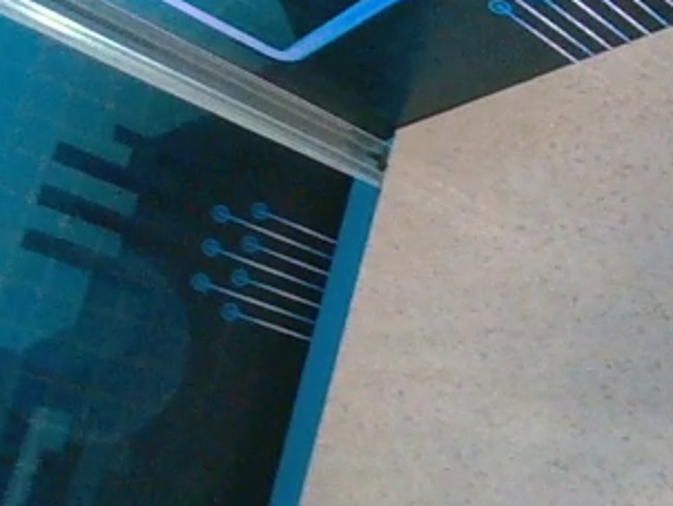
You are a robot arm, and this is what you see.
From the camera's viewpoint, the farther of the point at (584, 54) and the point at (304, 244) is the point at (304, 244).
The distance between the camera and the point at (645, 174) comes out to 58.7 centimeters.
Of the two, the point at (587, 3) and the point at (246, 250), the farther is the point at (246, 250).
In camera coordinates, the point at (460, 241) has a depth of 75.0 centimeters.
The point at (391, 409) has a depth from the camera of 74.8 centimeters.
